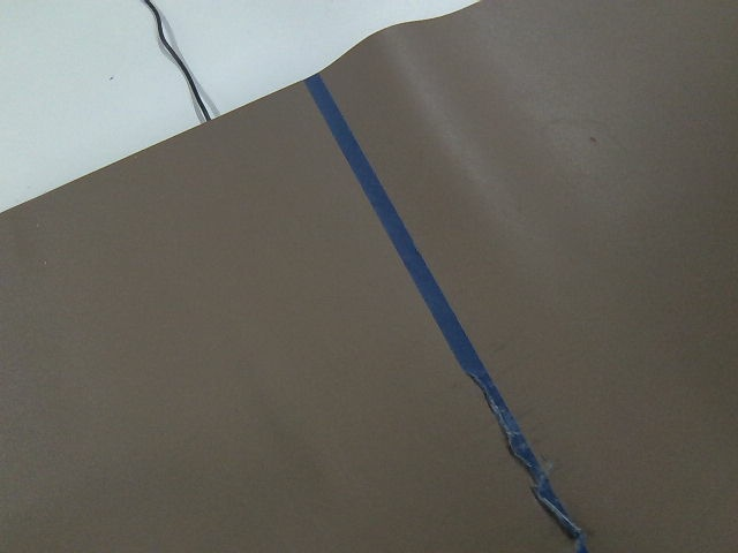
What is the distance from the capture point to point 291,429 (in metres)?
0.264

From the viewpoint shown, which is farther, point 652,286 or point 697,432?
point 652,286

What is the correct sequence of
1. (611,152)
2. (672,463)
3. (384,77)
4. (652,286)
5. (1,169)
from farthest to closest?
(1,169) → (384,77) → (611,152) → (652,286) → (672,463)

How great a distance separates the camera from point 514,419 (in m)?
0.256

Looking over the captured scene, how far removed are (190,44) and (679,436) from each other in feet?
1.554

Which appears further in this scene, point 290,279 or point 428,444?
point 290,279

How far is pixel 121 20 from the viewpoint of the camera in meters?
0.493

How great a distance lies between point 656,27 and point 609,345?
0.660 feet

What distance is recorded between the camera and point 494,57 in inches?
12.71

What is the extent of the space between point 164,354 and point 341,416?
100 mm

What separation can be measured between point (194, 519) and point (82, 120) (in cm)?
36.2

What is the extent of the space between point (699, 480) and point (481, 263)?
140mm

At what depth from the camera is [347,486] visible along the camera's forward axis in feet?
0.831

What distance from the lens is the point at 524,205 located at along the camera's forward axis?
0.955ft

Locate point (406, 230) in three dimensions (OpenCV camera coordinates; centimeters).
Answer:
(2.0, -2.7, 29.2)

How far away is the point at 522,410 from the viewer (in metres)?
0.257

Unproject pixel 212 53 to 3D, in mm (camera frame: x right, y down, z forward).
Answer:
(-138, -199, 472)

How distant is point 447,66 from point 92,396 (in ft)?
0.893

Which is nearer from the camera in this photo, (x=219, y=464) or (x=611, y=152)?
(x=219, y=464)

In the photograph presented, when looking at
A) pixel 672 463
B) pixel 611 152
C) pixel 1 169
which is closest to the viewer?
pixel 672 463

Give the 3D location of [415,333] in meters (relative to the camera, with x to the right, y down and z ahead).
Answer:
(0.024, 0.028, 0.274)

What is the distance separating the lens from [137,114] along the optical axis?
45.7 cm

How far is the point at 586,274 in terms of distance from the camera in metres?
0.276
